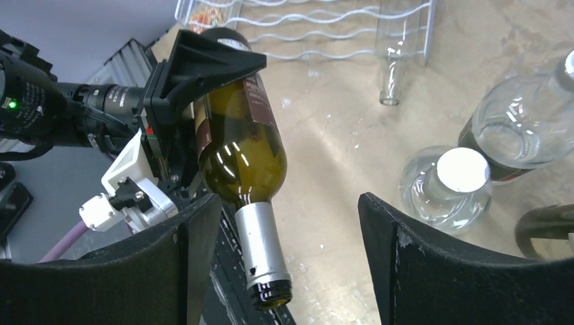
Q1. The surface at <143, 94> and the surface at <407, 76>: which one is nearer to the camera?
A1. surface at <143, 94>

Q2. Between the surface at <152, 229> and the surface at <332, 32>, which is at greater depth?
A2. surface at <332, 32>

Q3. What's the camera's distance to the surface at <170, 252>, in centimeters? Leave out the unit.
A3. 8.7

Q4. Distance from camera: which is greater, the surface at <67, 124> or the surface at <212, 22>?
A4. surface at <212, 22>

